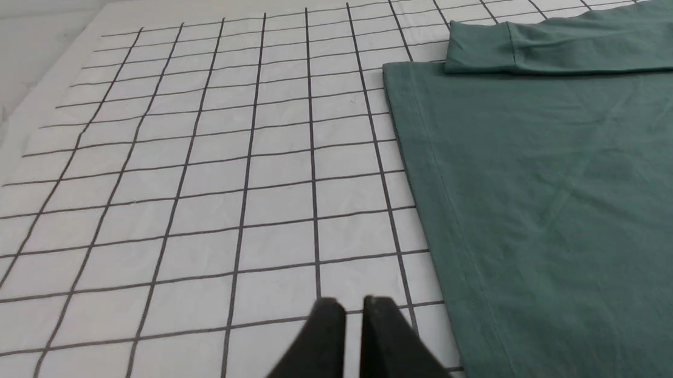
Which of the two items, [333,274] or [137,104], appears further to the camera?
[137,104]

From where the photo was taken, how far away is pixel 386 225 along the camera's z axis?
0.338m

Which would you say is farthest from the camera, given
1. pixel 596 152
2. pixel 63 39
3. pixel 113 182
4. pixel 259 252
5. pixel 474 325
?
pixel 63 39

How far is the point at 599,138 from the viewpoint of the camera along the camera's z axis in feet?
1.258

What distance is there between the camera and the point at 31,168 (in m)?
0.434

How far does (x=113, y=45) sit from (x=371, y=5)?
0.954ft

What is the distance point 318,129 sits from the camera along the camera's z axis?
43.5cm

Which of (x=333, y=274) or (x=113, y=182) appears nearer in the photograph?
(x=333, y=274)

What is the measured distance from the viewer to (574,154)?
373mm

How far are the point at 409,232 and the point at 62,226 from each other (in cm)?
23.3

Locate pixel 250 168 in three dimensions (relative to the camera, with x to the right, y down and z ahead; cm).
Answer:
(-6.3, -1.5, 40.3)

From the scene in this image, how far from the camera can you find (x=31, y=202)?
398mm

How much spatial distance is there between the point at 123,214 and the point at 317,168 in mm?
136

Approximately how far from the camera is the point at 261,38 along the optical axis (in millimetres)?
590

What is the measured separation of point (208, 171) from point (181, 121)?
0.279ft

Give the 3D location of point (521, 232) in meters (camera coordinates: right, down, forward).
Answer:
(0.108, 0.026, 0.321)

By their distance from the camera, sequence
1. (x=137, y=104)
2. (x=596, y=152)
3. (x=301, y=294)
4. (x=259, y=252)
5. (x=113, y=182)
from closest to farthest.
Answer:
(x=301, y=294) < (x=259, y=252) < (x=596, y=152) < (x=113, y=182) < (x=137, y=104)

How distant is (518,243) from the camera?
31.4 centimetres

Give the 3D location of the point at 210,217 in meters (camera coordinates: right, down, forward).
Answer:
(-0.083, 0.019, 0.363)

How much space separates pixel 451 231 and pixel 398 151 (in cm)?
9.3

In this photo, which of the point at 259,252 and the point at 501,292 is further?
the point at 259,252

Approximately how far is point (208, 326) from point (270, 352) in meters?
0.040

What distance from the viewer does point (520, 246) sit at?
12.30 inches
